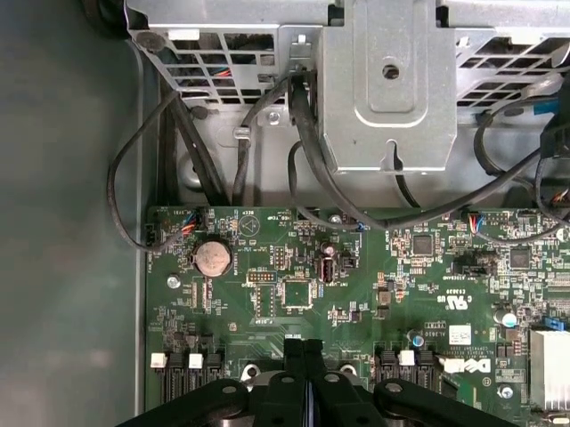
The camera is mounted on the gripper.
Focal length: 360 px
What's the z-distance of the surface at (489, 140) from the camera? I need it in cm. 22.4 cm
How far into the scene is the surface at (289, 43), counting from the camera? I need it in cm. 14.1 cm
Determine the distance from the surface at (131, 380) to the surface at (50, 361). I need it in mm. 79 mm
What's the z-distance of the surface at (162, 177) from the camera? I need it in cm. 22.0 cm
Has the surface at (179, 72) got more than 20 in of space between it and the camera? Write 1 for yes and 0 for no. 0
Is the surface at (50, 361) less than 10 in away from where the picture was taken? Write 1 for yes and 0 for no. 1
